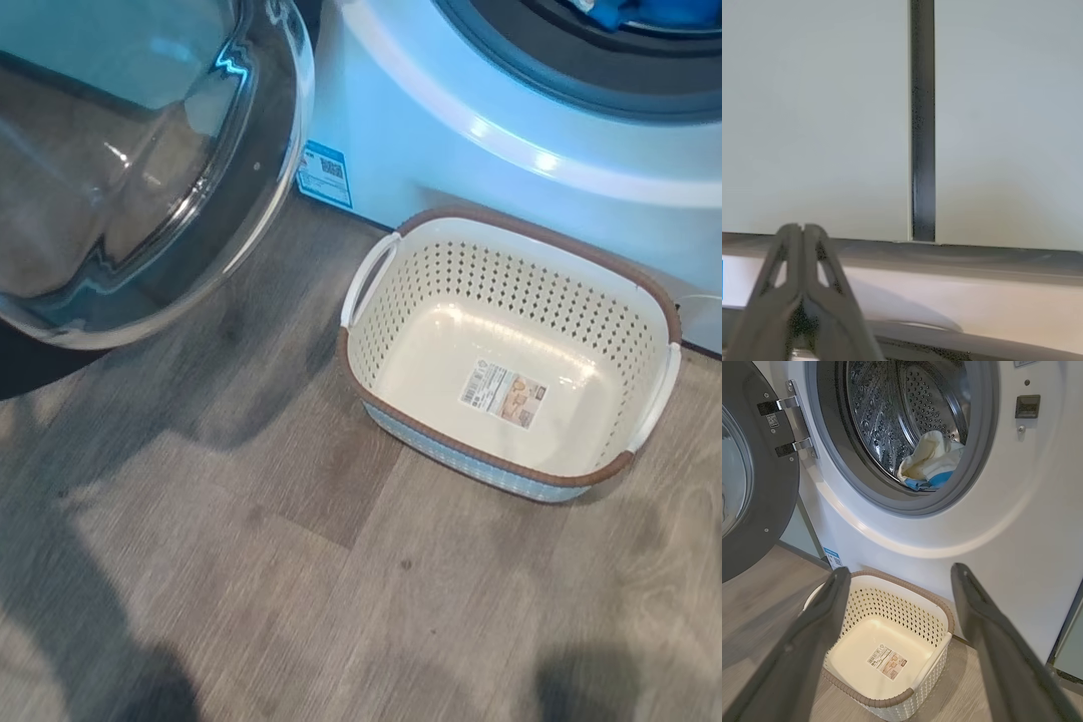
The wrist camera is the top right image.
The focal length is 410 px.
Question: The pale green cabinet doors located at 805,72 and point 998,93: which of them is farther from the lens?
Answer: The pale green cabinet doors located at 805,72 is further away.

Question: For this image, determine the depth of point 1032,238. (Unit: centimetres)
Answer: 46.1 centimetres or so.

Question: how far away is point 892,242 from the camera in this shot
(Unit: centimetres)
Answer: It's 56.0 centimetres away.

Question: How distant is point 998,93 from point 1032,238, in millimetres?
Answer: The distance is about 159 millimetres.

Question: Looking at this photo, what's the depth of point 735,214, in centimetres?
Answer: 59.6 centimetres, roughly.

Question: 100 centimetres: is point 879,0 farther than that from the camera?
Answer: No.

